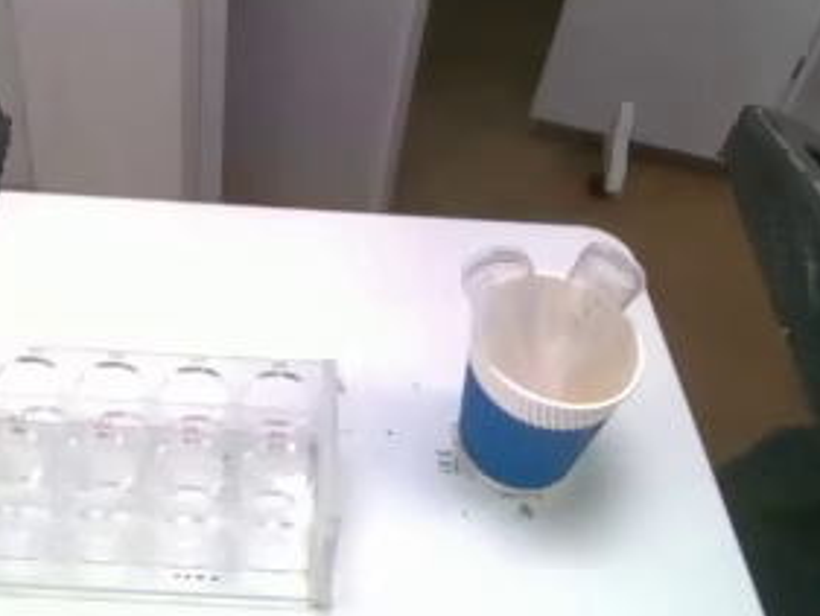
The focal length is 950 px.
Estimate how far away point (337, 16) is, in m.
1.29
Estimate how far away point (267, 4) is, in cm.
132.1
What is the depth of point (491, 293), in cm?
44.3
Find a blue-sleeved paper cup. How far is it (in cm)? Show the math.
Pixel: (558, 363)
Edge pixels: (546, 487), (554, 277)
Size in pixels = √((554 − 546)² + (487 − 277)²) = 210 px
Physical size ≈ 10.0 cm
Distance from the camera = focal length × physical size / size in pixels = 950 × 10.0 / 210 = 45.2 cm
